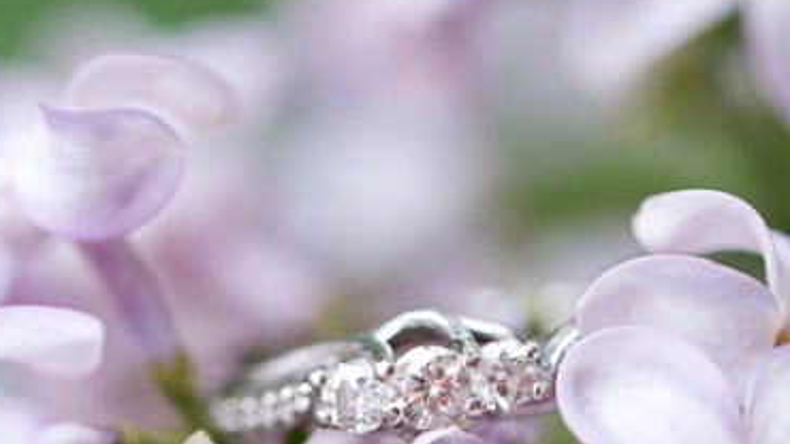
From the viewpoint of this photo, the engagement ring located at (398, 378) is 140 millimetres away.
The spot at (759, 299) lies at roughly 132 millimetres from the camera.
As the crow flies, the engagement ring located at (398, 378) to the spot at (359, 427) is 3 millimetres.
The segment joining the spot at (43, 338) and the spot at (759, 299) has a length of 35 millimetres.
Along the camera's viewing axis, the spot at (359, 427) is 140 millimetres out.
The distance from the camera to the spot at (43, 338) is 132 millimetres.
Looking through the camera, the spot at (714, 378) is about 128 millimetres away.
